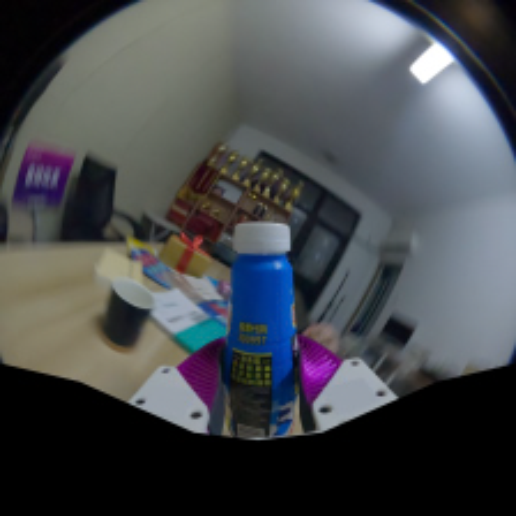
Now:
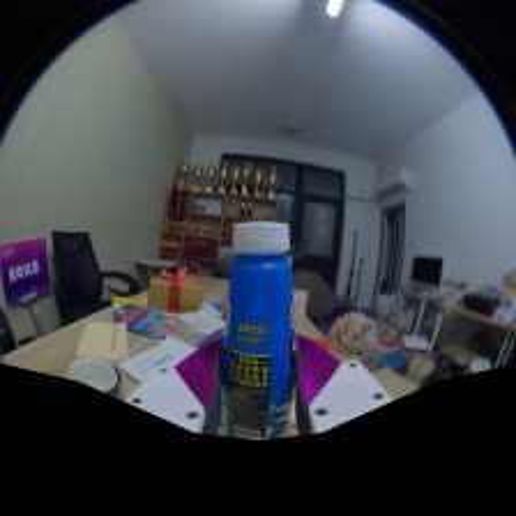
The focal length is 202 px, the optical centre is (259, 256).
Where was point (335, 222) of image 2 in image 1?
[334, 254]
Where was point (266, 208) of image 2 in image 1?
[278, 215]
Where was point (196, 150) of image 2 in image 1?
[239, 137]
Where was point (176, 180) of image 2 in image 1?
[209, 156]
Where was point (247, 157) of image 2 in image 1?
[282, 164]
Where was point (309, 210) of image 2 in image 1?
[315, 234]
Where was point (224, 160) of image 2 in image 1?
[261, 157]
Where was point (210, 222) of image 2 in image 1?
[224, 206]
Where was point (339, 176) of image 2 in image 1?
[355, 215]
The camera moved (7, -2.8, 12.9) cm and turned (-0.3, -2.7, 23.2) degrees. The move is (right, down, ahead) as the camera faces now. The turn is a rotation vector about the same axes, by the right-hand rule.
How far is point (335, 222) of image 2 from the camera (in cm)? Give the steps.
Match in image 1: (334, 254)
Lens distortion: small
With the camera's turn undone = (334, 254) rotated by (0.3, 2.7, -23.2) degrees = (338, 221)
Shift in x = 338 - 335 = 3 px, too small to triangulate
Depth ~ 342.4 cm
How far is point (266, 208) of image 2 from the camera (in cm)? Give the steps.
Match in image 1: (278, 215)
Lens distortion: small
With the camera's turn undone = (278, 215) rotated by (0.3, 2.7, -23.2) degrees = (269, 208)
Shift in x = 269 - 266 = 3 px, too small to triangulate
Depth ~ 318.8 cm
